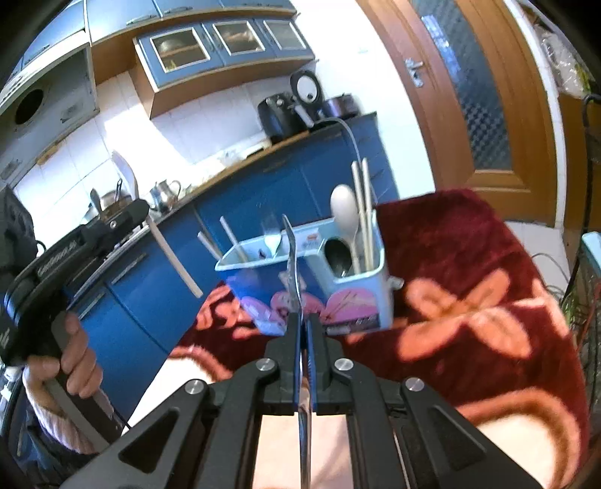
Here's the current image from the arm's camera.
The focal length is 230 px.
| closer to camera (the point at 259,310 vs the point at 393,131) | point at 259,310 |
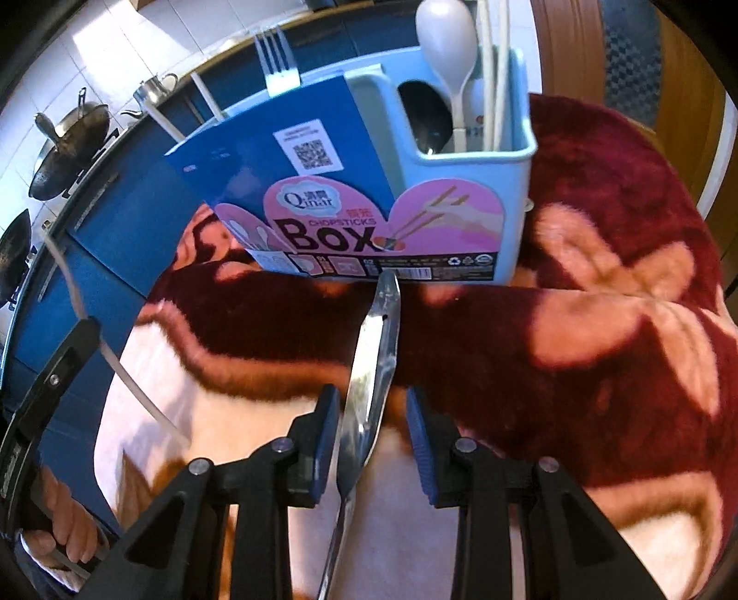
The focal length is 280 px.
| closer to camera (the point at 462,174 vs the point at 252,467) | point at 252,467 |
